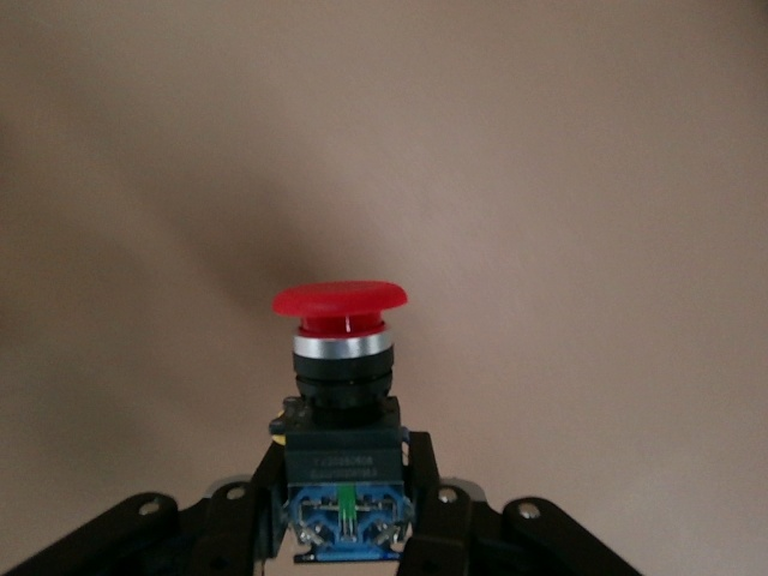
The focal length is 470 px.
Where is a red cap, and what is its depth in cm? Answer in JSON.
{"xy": [340, 299], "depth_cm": 12.6}
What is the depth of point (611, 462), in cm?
36.6
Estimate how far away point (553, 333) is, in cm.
34.5
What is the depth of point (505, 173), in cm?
32.4
